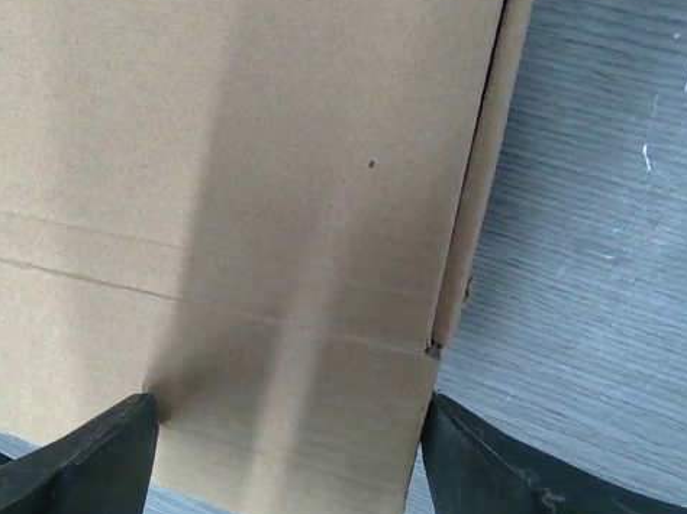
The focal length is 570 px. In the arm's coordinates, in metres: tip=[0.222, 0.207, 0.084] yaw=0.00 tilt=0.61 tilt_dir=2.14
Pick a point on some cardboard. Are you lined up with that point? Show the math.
Cardboard: at (180, 188)
Spot straight below the gripper: (282, 400)
Error right in the image: about -0.023 m
Error up in the image: about 0.054 m
Image right, in the arm's axes = (cos(yaw), sin(yaw)) = (cos(0.00), sin(0.00)) = (1.000, 0.000)
Image up, in the arm's axes = (-sin(yaw), cos(yaw)) = (0.000, 1.000)
Move = error right * image right + error up * image up = -0.023 * (1.000, 0.000) + 0.054 * (0.000, 1.000) = (-0.023, 0.054) m
Goal = tip + move = (0.222, 0.207) + (-0.023, 0.054) = (0.199, 0.261) m
Distance to move = sqrt((-0.023)^2 + 0.054^2) = 0.059 m
Lined up (within 0.02 m)? 0.059 >= 0.02, so no
